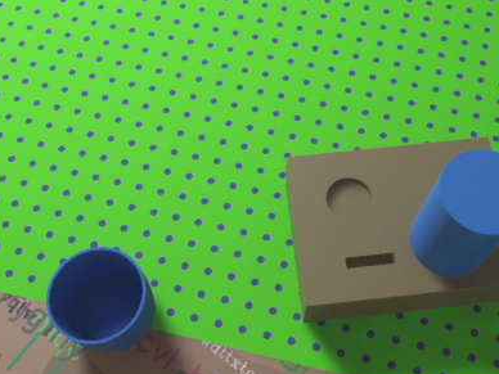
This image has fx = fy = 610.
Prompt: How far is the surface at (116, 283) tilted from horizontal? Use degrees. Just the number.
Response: 0

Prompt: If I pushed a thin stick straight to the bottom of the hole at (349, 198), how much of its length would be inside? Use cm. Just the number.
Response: 0.5

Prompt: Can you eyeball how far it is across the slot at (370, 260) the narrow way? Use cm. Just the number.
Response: 0.6

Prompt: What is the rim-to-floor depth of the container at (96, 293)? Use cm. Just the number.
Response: 3.9

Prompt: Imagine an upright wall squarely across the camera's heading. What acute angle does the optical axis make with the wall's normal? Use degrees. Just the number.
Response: 65

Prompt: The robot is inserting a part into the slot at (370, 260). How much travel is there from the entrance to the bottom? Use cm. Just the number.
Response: 0.6

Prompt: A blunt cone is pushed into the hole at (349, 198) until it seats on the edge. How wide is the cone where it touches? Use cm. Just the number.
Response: 2.6

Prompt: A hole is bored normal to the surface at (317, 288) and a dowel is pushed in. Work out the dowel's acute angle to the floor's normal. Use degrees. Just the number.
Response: 0

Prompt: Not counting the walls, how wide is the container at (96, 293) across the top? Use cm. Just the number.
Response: 4.9

